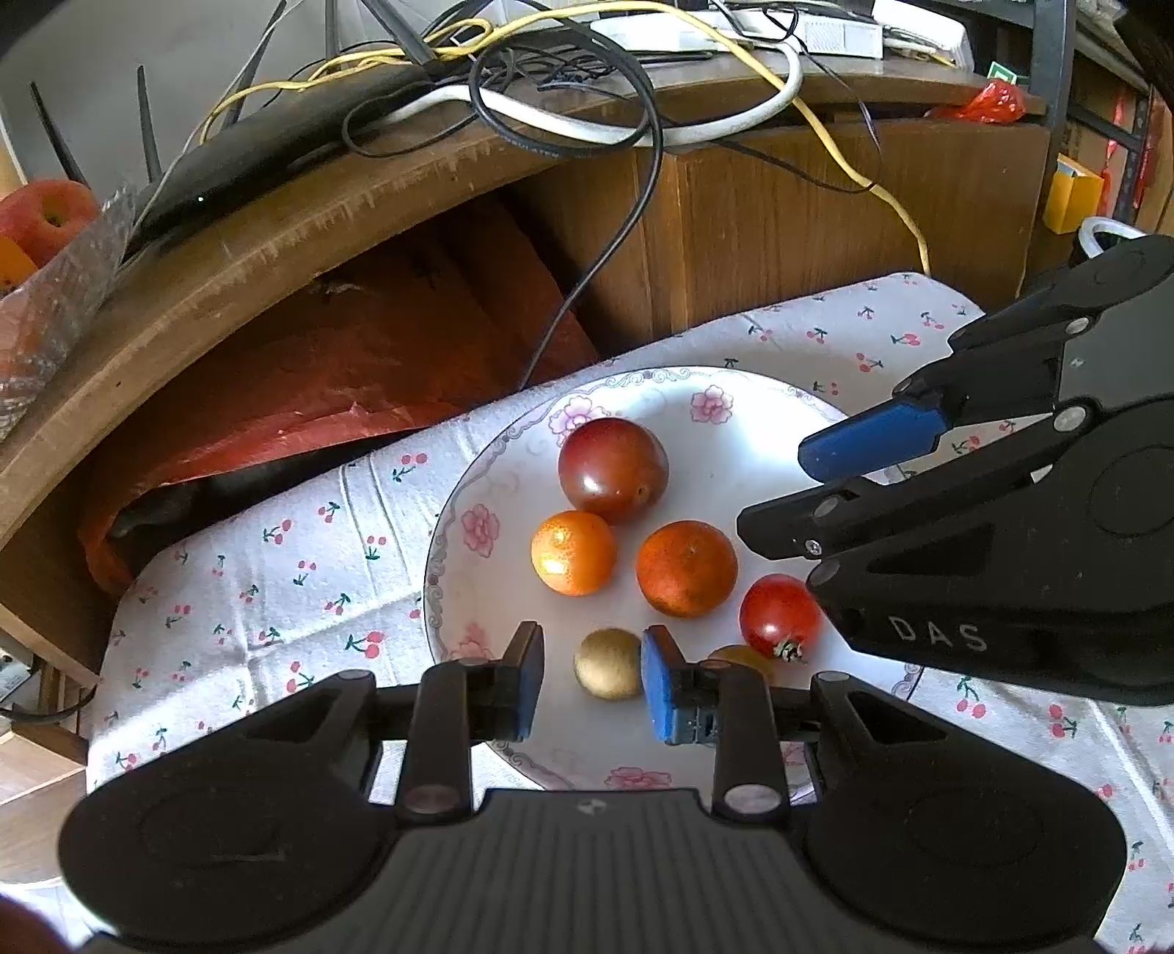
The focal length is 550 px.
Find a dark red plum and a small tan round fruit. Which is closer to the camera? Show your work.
Dark red plum: at (613, 468), depth ~ 19.9 cm
Small tan round fruit: at (607, 663), depth ~ 16.8 cm
Depths: 16.8 < 19.9
Closer: small tan round fruit
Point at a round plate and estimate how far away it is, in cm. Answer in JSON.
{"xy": [470, 529], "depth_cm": 21.0}
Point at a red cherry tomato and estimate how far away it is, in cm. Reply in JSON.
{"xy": [780, 617], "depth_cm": 16.5}
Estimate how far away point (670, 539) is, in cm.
18.5
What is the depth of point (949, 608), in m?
0.064
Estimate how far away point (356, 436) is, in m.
0.250
